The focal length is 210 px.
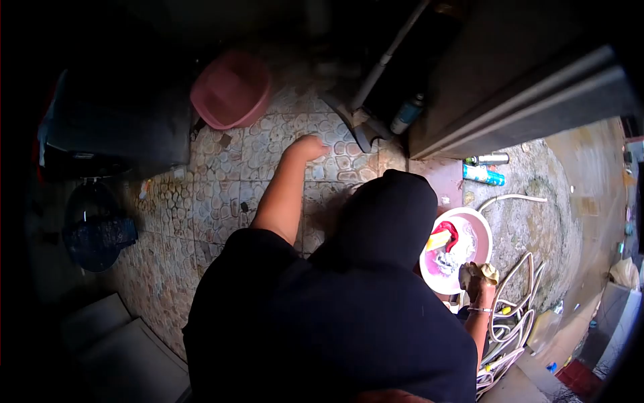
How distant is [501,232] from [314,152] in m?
1.086

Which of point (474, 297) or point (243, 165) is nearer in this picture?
point (474, 297)

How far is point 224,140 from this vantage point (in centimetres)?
81.2

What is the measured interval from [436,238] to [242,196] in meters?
0.810

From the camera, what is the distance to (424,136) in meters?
0.626

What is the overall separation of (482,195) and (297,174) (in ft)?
3.045

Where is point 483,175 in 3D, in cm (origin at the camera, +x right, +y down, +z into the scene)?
(68.6, -15.6, 79.2)

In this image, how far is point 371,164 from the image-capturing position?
0.812 meters

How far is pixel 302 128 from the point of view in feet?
2.667

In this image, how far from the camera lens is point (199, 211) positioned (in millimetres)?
846

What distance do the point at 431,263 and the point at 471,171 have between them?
1.476 feet

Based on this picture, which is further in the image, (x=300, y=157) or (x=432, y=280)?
(x=432, y=280)

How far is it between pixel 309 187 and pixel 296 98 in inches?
15.97

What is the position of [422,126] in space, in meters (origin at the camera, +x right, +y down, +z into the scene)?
(0.287, -0.280, 0.626)

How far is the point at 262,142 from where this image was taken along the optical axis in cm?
81.5

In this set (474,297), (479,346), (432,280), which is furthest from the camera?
(432,280)

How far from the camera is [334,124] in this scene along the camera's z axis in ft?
2.646

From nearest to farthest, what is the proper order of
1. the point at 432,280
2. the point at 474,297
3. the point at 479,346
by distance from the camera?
the point at 479,346
the point at 474,297
the point at 432,280

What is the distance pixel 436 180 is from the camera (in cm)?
79.5

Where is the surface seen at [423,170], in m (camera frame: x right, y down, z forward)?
(0.352, -0.157, 0.792)

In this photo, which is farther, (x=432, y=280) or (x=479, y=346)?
(x=432, y=280)

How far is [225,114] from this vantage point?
0.731 meters

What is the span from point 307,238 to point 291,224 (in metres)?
0.493
